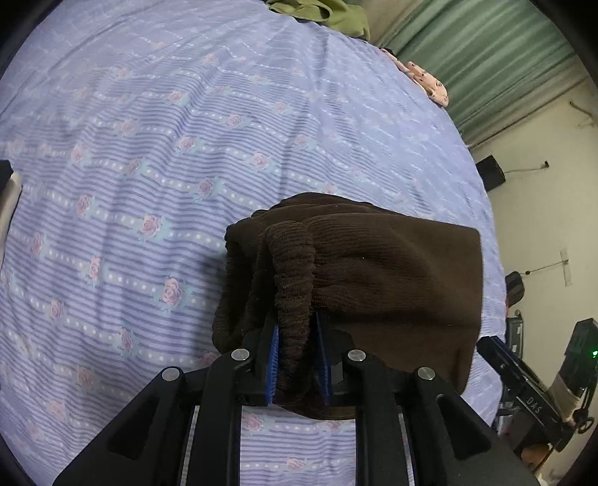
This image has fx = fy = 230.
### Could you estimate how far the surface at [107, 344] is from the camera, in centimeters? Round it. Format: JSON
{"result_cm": 14}

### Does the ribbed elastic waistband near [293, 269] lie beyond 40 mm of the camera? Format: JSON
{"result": true}

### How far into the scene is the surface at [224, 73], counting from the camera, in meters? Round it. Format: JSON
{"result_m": 0.25}

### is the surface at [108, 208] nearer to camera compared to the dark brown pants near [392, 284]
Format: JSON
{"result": false}

